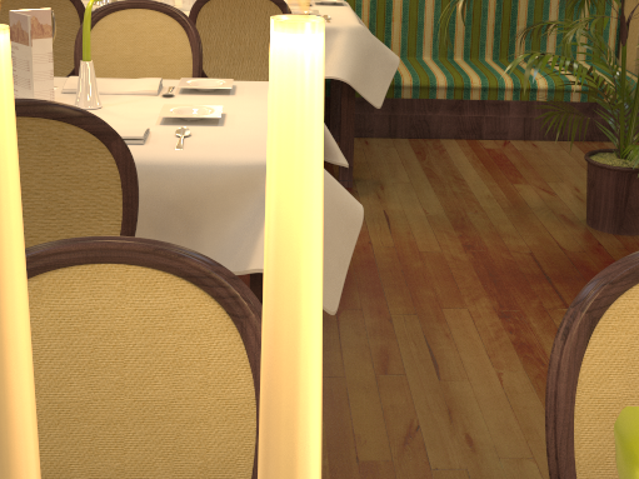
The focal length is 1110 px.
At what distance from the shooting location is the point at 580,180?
5.38 metres

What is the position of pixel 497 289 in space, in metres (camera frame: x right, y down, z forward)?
(0.63, 0.18, 3.93)

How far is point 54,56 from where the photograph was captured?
4.63 meters

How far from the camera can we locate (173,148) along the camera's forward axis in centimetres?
266

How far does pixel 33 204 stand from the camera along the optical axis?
2.31m

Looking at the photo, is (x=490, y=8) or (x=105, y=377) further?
(x=490, y=8)

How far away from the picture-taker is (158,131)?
282cm

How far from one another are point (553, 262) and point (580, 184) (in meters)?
1.20

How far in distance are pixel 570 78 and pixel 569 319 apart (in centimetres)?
500

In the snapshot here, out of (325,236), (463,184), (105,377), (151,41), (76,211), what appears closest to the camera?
(105,377)

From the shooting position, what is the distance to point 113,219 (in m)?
2.33

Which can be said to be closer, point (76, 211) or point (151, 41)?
point (76, 211)

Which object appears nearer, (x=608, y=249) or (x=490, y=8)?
(x=608, y=249)

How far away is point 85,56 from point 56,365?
70.9 inches

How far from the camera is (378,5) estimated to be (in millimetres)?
301

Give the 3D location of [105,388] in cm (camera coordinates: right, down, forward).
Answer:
(-26, 18, 138)

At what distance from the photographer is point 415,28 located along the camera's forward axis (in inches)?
259

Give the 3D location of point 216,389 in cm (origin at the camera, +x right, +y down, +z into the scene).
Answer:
(-13, 18, 139)

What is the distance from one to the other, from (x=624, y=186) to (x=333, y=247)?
2212 millimetres

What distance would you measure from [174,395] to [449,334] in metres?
2.24

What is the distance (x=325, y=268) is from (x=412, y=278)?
1448mm

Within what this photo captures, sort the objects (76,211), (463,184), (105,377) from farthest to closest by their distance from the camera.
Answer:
1. (463,184)
2. (76,211)
3. (105,377)

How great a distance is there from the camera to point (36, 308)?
4.51ft
